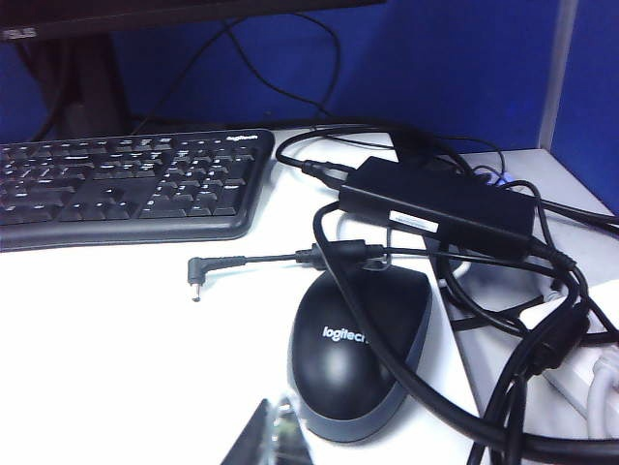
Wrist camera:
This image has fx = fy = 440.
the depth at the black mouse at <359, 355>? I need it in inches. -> approximately 7.2 in
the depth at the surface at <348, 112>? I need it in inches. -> approximately 22.2 in
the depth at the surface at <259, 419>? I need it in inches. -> approximately 3.5 in
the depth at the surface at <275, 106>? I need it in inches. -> approximately 22.1 in
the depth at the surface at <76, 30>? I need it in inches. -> approximately 14.8 in
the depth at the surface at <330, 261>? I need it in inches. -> approximately 8.9 in
